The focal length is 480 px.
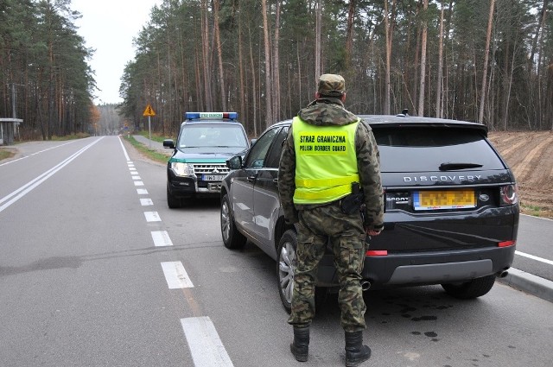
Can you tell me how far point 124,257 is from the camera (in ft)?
20.9

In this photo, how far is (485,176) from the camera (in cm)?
398

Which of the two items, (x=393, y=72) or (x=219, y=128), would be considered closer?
(x=219, y=128)

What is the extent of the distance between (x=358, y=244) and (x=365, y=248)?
0.60ft

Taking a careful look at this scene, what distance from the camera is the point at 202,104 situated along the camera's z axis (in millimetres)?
50719

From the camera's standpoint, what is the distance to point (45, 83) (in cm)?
6225

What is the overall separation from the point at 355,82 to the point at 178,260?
45620 mm

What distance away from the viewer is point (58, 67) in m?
61.4

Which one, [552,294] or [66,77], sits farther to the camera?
[66,77]

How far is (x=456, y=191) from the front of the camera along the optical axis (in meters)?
3.88

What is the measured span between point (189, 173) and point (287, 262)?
20.2 feet

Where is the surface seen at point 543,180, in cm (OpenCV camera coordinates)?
(835, -11, 1513)

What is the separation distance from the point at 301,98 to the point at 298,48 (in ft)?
19.1

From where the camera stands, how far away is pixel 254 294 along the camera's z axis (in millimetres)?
4941

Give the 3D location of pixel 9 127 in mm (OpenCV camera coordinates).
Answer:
(-26632, -5593, 48094)

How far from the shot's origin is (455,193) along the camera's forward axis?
3877 millimetres

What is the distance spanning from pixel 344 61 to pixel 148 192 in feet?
78.5

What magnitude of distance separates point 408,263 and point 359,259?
20.3 inches

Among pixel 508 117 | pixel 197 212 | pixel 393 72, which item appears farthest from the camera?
pixel 508 117

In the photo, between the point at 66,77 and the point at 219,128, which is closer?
the point at 219,128

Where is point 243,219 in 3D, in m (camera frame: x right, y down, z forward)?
(-0.41, 0.45, 5.99)

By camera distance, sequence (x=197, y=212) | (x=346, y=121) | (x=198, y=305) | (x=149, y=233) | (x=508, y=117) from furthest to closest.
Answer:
(x=508, y=117), (x=197, y=212), (x=149, y=233), (x=198, y=305), (x=346, y=121)

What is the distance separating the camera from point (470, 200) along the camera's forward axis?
392cm
